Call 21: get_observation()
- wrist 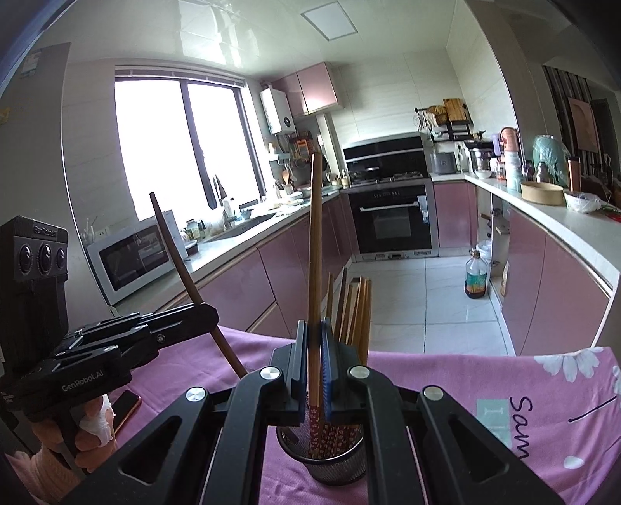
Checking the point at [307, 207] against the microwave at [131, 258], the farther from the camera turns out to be the point at [307, 207].
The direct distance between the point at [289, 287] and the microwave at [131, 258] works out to 3 ft.
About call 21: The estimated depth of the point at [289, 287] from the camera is 5 ft.
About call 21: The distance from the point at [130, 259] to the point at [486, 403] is 3 ft.
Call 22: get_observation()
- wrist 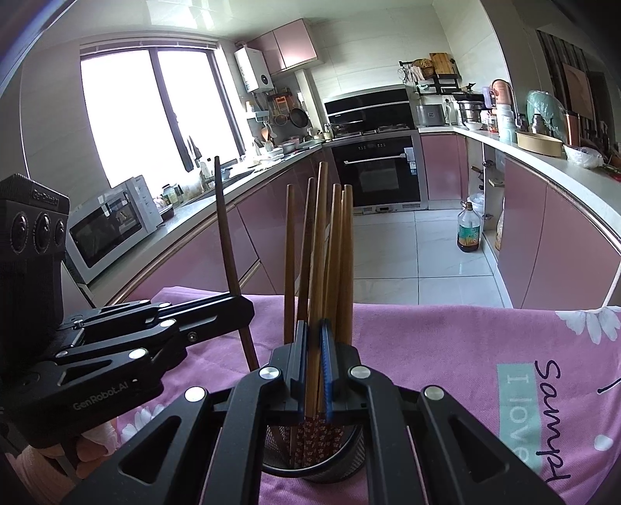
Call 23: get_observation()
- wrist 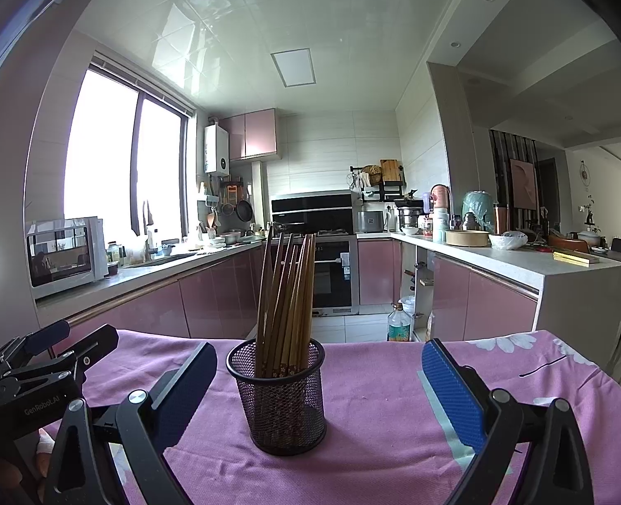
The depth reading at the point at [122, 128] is 4 ft.
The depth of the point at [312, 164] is 9 ft.
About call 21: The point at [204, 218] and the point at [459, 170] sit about 7 ft from each other.
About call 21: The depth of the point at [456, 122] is 6 ft.
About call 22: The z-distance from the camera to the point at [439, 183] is 6 ft.
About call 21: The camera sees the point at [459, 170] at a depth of 6 ft.
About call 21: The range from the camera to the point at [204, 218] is 5 ft.
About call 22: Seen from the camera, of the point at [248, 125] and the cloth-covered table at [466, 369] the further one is the point at [248, 125].
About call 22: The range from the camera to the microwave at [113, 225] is 2 ft.
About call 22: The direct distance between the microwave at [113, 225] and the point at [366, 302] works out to 4 ft.
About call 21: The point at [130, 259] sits 2 ft from the camera.
